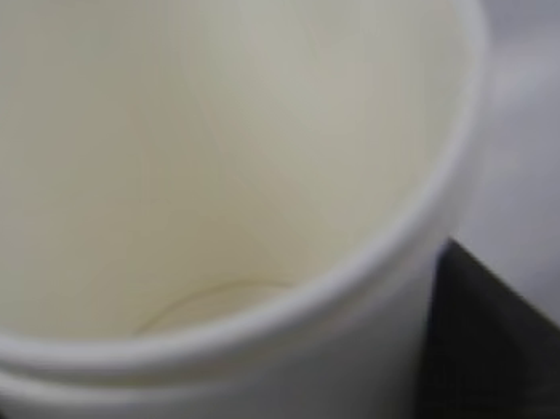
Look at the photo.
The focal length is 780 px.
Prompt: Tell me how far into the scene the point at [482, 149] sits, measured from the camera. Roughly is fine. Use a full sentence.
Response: From the lens, the point at [482, 149] is about 25 centimetres away.

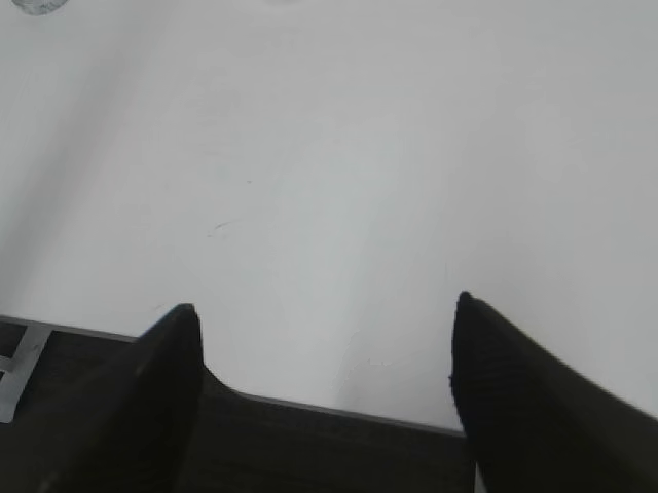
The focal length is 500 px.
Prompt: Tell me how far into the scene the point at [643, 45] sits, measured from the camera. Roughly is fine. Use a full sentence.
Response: From the lens, the point at [643, 45] is about 45 centimetres away.

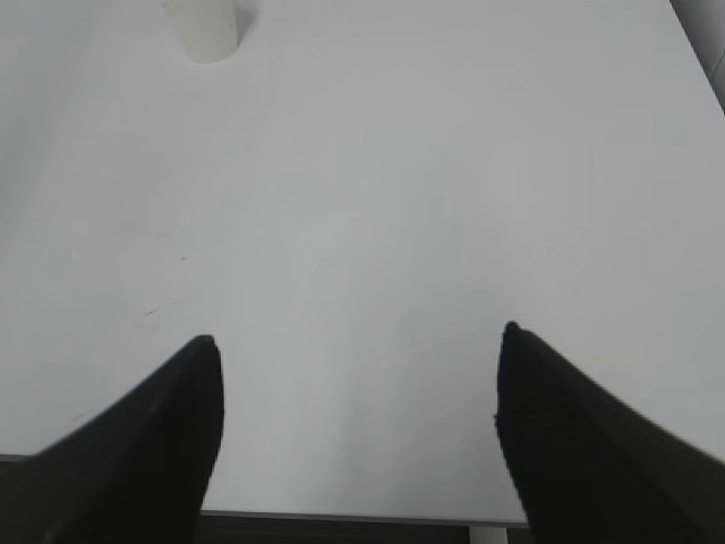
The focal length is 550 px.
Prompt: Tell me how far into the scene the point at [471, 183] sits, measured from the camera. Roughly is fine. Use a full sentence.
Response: From the lens, the point at [471, 183] is about 44 centimetres away.

